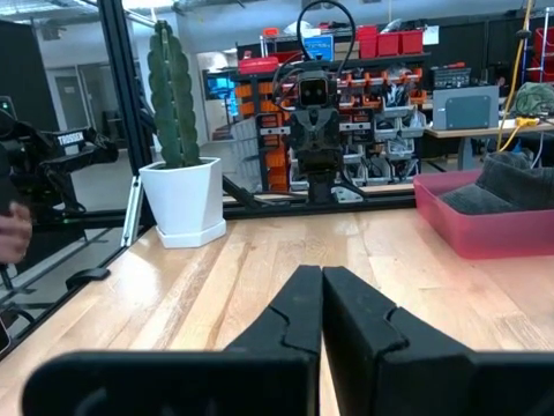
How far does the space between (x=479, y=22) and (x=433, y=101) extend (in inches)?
105.29

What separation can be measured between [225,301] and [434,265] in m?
0.286

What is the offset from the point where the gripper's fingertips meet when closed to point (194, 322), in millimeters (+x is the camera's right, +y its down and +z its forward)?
(-107, 112, 324)

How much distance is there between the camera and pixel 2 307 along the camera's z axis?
17.37 inches

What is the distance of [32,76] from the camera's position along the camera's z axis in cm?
247.5

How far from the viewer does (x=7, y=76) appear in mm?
2276

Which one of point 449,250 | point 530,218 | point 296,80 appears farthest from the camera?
point 296,80

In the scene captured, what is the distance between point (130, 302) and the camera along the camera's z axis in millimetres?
490

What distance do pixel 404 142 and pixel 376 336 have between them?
2.305 meters

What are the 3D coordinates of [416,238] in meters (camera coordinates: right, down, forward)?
(0.223, 0.049, 0.599)

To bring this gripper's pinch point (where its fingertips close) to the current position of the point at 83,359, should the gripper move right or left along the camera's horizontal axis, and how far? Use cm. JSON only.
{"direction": "left", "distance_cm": 3.1}

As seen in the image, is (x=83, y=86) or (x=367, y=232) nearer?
(x=367, y=232)

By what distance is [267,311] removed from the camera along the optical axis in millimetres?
75

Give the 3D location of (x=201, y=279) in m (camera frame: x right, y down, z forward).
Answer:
(-0.106, 0.100, 0.533)

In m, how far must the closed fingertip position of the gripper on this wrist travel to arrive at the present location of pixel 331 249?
0.493

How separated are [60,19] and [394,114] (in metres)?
3.991

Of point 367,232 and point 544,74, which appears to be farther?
point 544,74

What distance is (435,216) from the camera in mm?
607

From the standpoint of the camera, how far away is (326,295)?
8.8 cm

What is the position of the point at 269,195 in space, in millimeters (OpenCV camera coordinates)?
(-16, -27, 852)

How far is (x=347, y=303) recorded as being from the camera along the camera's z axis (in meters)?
0.078

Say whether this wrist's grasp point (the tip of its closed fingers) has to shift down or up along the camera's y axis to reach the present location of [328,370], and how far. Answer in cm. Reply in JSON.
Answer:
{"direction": "down", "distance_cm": 12.8}

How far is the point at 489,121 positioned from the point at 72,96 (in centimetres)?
427.0

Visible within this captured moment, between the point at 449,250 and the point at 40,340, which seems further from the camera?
the point at 449,250

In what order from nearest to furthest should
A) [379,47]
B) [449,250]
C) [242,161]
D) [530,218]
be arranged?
[530,218] < [449,250] < [379,47] < [242,161]

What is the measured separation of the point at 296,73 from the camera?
0.641m

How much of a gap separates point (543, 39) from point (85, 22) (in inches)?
188.54
